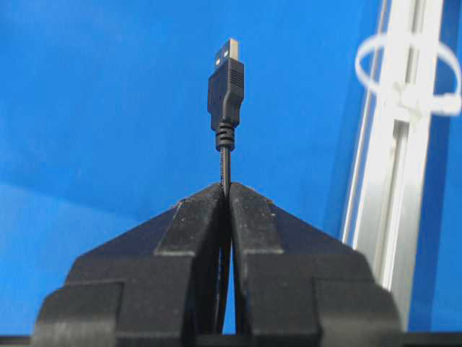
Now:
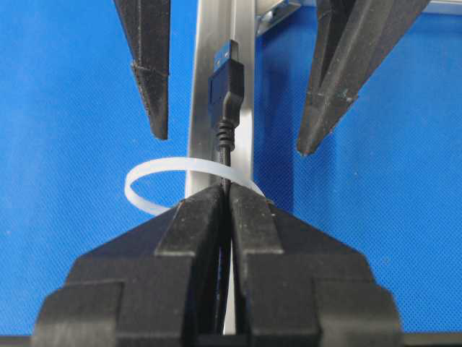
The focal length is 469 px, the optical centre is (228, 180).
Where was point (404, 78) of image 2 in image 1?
out of view
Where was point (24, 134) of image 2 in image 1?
[232, 20]
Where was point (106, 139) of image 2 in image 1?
[299, 37]
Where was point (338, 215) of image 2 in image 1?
out of view
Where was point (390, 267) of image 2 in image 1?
out of view
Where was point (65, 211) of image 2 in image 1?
[262, 84]
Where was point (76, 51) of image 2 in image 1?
out of view
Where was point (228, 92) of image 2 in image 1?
moved
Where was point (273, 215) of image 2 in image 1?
on the gripper
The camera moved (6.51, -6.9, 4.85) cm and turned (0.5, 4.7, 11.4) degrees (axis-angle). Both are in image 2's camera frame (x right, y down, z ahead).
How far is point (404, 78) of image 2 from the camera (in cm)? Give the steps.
In image 1: out of view, so can't triangulate
Estimated depth ≈ 26.5 cm
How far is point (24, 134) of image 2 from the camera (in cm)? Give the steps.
In image 1: (232, 20)
Lens distortion: small
With the camera's turn undone = (232, 20) rotated by (-0.5, -4.7, -11.4) degrees = (162, 30)
Parallax in x = 162 − 24 = 138 px
Pixels from centre = 162 − 228 = -66 px
Depth = (focal length × move right − pixels from centre × move ahead) / parallax = (469 × 6.51 − (-66) × 4.85) / 138 = (3053.19 − (-320.1)) / 138 = 3373.29 / 138 = 24.4 cm
